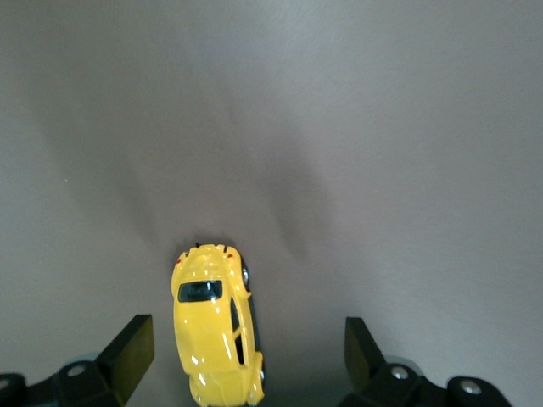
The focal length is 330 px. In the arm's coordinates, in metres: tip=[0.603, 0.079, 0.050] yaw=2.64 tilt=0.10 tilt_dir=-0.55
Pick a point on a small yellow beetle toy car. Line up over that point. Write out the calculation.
Small yellow beetle toy car: at (215, 326)
Going straight down, the gripper lands at: (264, 286)
Error right in the picture ≈ -0.024 m
Error up in the picture ≈ -0.011 m
Picture right, in the arm's axes = (cos(yaw), sin(yaw)) = (cos(2.64), sin(2.64)) = (-0.877, 0.481)
Picture up, in the arm's axes = (-sin(yaw), cos(yaw)) = (-0.481, -0.877)
Move = error right * picture right + error up * picture up = -0.024 * (-0.877, 0.481) + (-0.011) * (-0.481, -0.877) = (0.026, -0.002) m
New position = tip + move = (0.603, 0.079) + (0.026, -0.002) = (0.629, 0.077) m
Length of the move = sqrt(0.026^2 + (-0.002)^2) = 0.026 m
Lined up already (within 0.02 m)? 0.026 >= 0.02, so no
